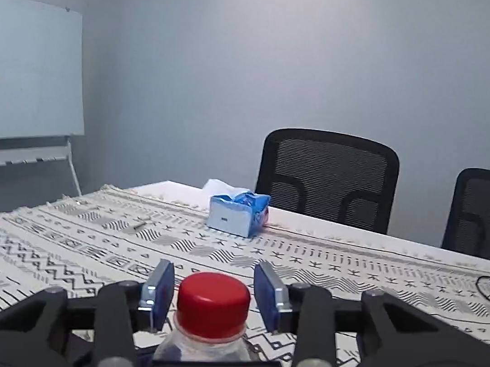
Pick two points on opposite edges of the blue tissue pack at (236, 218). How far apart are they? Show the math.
Actual span ~ 9.0 cm
Opposite edges: (233, 234), (241, 193)
Span in the image = sqrt((241 - 233)**2 + (234 - 193)**2) = 42 px
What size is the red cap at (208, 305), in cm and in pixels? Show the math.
Actual span ~ 2.6 cm
Opposite edges: (177, 301), (248, 311)
Span in the image = sqrt((248 - 177)**2 + (311 - 301)**2) = 72 px
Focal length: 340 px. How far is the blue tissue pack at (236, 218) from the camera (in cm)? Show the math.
Distance = focal length * actual span / span in the image = 340 * 9.0 / 42 = 72.9 cm
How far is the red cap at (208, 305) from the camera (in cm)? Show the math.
Distance = focal length * actual span / span in the image = 340 * 2.6 / 72 = 12.3 cm
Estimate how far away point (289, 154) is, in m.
1.077
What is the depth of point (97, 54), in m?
2.210
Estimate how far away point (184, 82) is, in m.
1.929
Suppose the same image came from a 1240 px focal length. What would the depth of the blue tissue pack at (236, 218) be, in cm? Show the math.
Distance = focal length * actual span / span in the image = 1240 * 9.0 / 42 = 265.7 cm
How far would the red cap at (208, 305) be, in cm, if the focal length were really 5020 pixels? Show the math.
Distance = focal length * actual span / span in the image = 5020 * 2.6 / 72 = 181.3 cm
